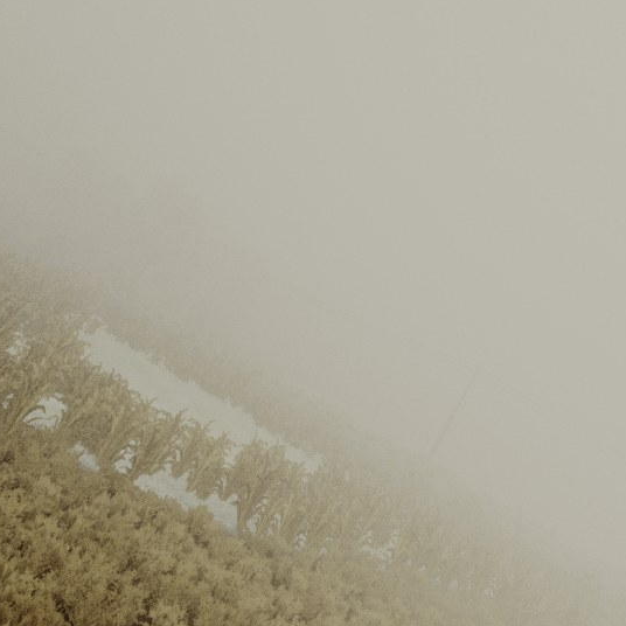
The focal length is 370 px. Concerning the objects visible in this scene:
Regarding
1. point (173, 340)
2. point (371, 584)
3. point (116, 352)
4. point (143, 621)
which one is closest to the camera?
point (143, 621)

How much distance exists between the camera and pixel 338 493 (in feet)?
40.6

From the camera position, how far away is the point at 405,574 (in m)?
11.1

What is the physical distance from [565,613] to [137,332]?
26165 mm

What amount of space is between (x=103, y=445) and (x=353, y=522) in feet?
25.3

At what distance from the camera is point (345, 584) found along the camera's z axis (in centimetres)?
917

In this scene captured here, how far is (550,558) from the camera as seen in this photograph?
2738 centimetres

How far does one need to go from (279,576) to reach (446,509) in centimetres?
1486

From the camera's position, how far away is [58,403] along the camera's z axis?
12.0m

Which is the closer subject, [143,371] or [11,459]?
[11,459]

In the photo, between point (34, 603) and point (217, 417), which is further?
point (217, 417)

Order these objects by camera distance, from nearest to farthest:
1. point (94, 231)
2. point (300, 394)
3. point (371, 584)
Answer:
1. point (371, 584)
2. point (300, 394)
3. point (94, 231)

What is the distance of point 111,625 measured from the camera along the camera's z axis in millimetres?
5226

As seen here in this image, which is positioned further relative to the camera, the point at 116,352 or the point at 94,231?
the point at 94,231

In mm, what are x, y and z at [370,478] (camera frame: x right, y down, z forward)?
(3088, 8934, 19723)

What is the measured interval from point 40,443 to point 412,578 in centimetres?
1174
